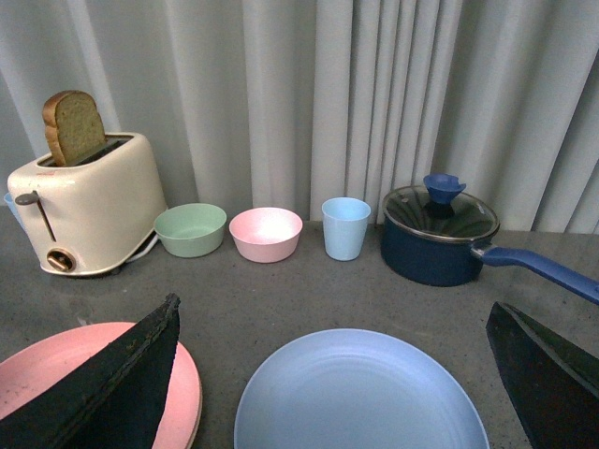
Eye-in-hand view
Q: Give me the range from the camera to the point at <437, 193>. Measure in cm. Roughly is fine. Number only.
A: 53
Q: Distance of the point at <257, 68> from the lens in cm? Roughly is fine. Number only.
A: 56
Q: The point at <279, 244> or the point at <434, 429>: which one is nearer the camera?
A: point at <434, 429>
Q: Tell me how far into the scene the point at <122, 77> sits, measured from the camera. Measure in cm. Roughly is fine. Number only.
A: 61
